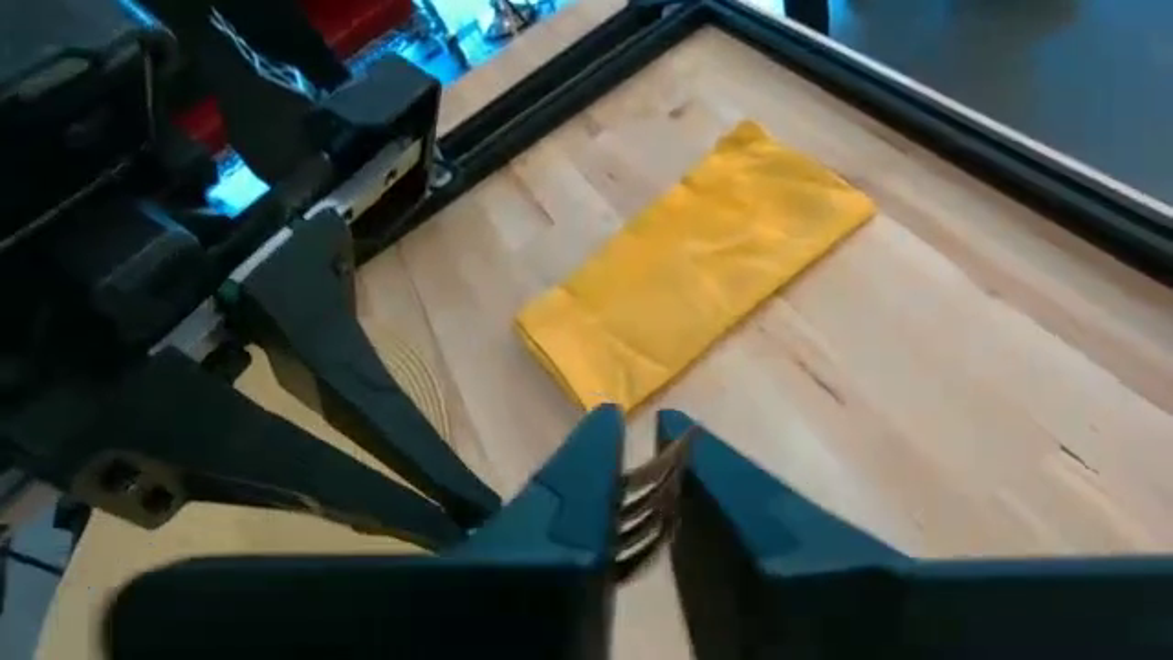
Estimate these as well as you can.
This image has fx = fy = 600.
- wondering how long the mustard-yellow napkin is
A rough figure will do. Spell it out.
- twenty-three centimetres
- Depth reading at the mustard-yellow napkin? A rough figure will do. Spell it out.
- forty centimetres
